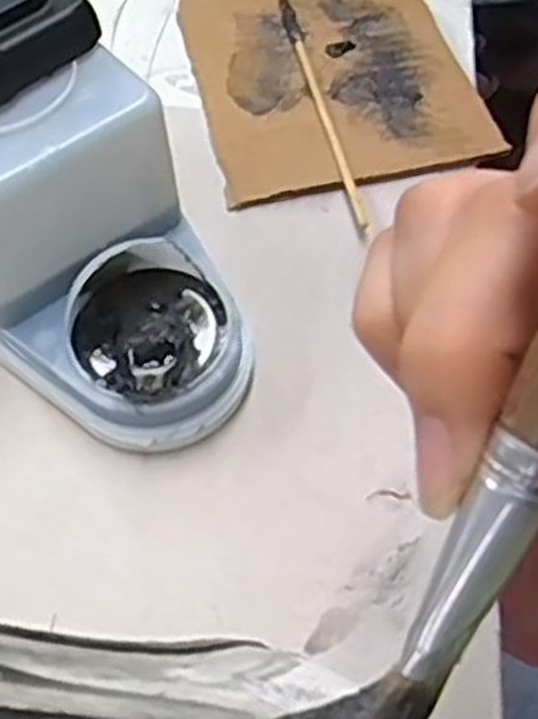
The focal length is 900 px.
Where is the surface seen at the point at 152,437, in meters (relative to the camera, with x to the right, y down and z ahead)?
(-0.046, 0.029, 0.367)

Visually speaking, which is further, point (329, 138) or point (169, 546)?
point (329, 138)

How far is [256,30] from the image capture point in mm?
509

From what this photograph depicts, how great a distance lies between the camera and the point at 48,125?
0.340m

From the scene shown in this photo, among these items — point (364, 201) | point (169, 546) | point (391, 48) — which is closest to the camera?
point (169, 546)

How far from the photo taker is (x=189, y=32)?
52.2 cm

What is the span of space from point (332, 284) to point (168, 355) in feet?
0.299

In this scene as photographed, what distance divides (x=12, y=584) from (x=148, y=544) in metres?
0.052

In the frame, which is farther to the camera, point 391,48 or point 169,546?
point 391,48

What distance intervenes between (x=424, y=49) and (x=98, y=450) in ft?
0.967

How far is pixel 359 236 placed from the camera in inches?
17.07

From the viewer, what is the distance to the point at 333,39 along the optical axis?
1.656 feet

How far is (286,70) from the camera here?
0.493 m

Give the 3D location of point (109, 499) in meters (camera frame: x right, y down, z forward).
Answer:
(-0.063, 0.053, 0.373)

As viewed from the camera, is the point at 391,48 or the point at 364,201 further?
the point at 391,48

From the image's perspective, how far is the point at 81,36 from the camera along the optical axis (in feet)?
1.166

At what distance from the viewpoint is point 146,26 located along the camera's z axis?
529 mm

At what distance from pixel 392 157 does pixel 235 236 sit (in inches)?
3.69

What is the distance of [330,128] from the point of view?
1.527ft

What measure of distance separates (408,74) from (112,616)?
31.9cm

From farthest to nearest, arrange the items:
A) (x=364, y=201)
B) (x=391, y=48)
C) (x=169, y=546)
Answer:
(x=391, y=48) → (x=364, y=201) → (x=169, y=546)

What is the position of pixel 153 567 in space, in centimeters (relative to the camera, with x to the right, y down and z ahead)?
(-4.3, 7.5, 35.9)

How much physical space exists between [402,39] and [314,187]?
0.423 ft
